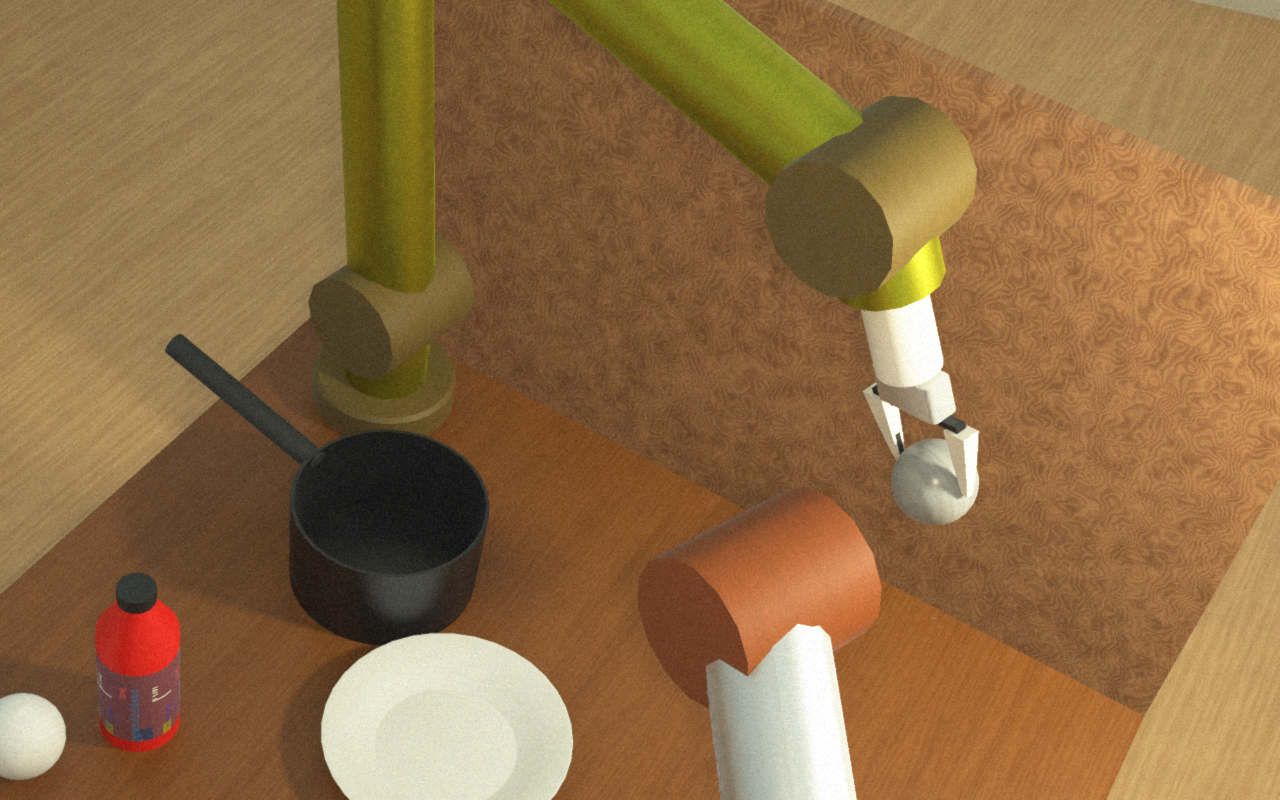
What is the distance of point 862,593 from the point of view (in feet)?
4.084

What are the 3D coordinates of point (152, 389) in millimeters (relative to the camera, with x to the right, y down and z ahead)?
(-683, -15, 2758)

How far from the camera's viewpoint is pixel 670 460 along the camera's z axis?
6.976 ft

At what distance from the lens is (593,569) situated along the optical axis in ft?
5.891

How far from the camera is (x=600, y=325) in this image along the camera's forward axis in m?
2.061

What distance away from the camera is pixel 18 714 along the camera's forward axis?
59.46 inches

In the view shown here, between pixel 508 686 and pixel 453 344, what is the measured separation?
0.610m

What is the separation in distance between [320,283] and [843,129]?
614 mm

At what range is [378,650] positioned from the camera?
5.450 ft

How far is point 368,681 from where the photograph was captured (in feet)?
5.403

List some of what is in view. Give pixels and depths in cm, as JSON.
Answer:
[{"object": "ball", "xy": [29, 736], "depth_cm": 150.6}]

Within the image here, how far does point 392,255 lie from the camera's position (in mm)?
1742

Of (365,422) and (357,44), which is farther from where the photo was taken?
(365,422)

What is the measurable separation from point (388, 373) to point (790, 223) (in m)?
0.595

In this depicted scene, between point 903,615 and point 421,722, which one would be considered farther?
point 903,615

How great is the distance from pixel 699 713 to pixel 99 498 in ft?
3.914

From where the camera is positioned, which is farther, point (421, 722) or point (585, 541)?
point (585, 541)

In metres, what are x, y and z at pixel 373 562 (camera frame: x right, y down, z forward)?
(-0.237, 0.145, 1.754)
